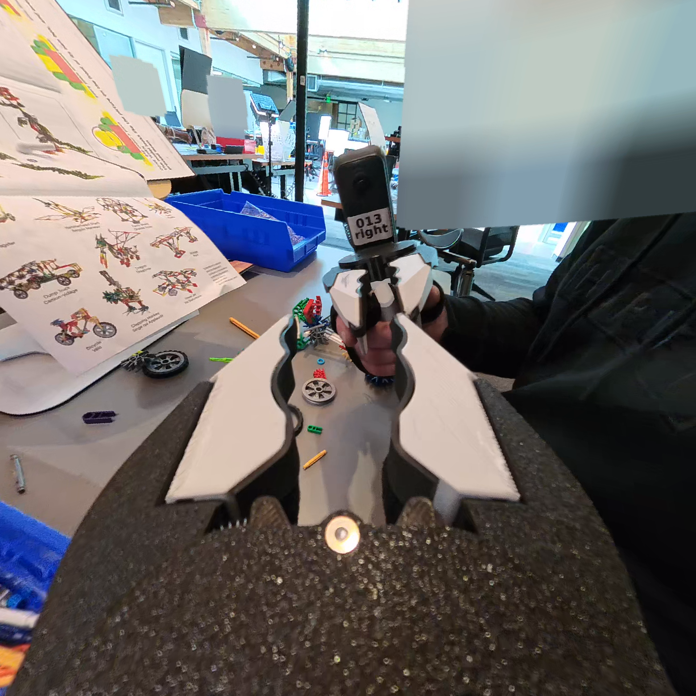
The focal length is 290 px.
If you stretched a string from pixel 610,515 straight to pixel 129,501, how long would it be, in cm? Roughly 26.7 centimetres.
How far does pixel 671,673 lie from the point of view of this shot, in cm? 16.0 centimetres from the camera.
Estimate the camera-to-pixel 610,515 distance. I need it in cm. 19.2 centimetres from the camera.
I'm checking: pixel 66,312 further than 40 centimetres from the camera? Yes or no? No
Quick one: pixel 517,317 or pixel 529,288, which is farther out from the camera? Pixel 529,288 is more distant.
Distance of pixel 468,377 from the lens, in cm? The depth is 9.3 centimetres.
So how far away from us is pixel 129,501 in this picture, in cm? The depth is 6.0 centimetres.
